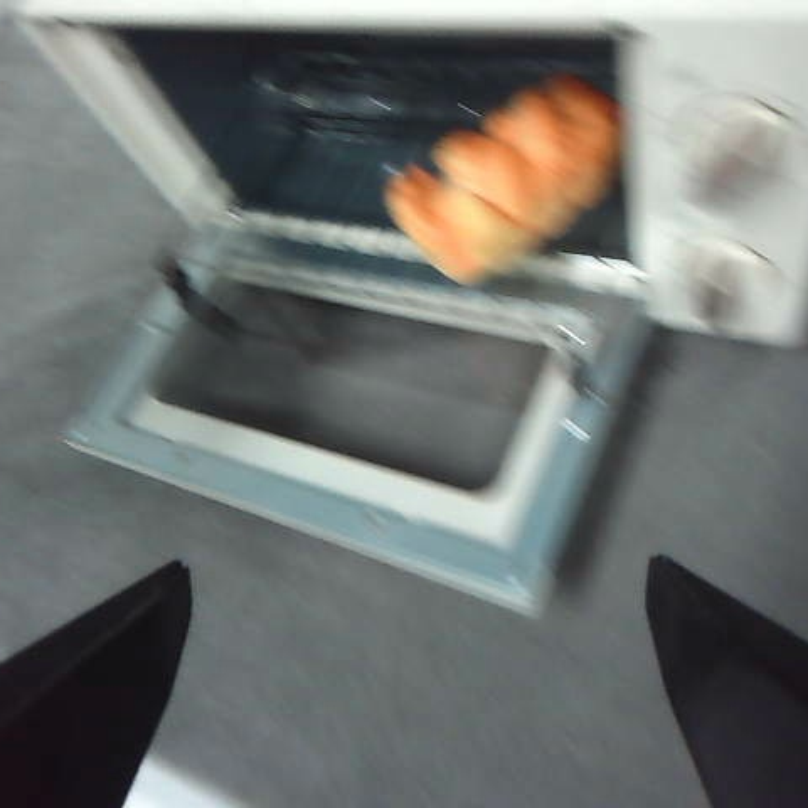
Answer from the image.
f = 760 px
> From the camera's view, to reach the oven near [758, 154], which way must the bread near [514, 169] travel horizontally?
Right
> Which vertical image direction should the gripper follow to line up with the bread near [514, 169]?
Up
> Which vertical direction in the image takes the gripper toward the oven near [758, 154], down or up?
Up
